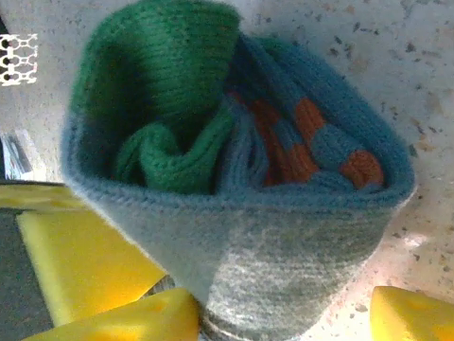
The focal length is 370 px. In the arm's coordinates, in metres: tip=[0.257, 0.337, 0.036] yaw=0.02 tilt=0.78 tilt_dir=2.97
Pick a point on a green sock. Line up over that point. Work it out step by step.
Green sock: pixel (154, 61)
Going straight down, the gripper lands at: (284, 306)
Error right in the image ≈ -0.020 m
Error up in the image ≈ 0.059 m
Image right, in the arm's axes = (cos(yaw), sin(yaw)) = (cos(0.02), sin(0.02)) = (1.000, 0.020)
Image up, in the arm's axes = (-sin(yaw), cos(yaw)) = (-0.020, 1.000)
Move = error right × image right + error up × image up = -0.020 × (1.000, 0.020) + 0.059 × (-0.020, 1.000) = (-0.021, 0.059) m
New position = tip + move = (0.257, 0.337) + (-0.021, 0.059) = (0.236, 0.396) m
Distance to move = √((-0.021)² + 0.059²) = 0.063 m
Lined up before moving (within 0.02 m)? 0.063 ≥ 0.02, so no
